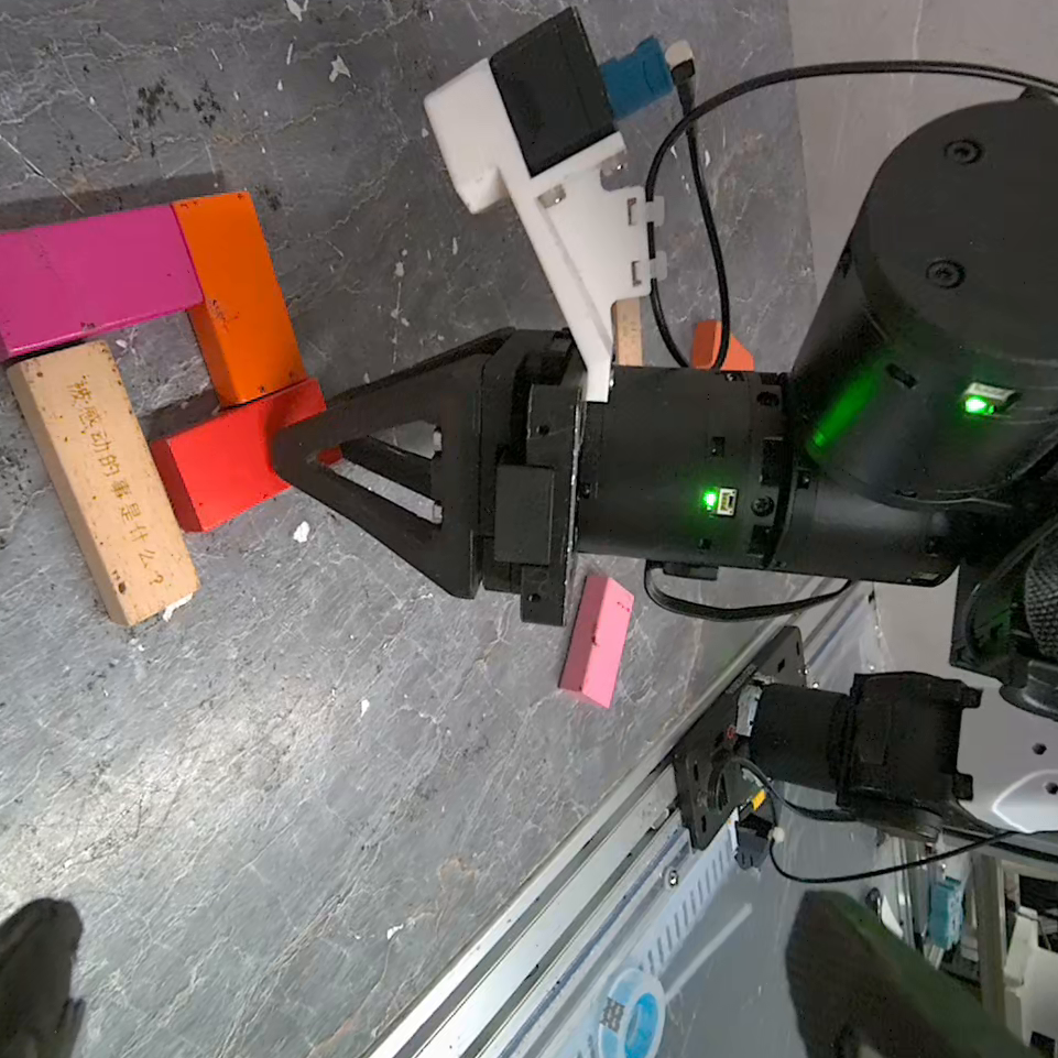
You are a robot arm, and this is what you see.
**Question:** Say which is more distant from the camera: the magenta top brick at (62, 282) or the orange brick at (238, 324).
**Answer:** The orange brick

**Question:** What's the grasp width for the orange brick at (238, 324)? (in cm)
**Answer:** Around 3.0 cm

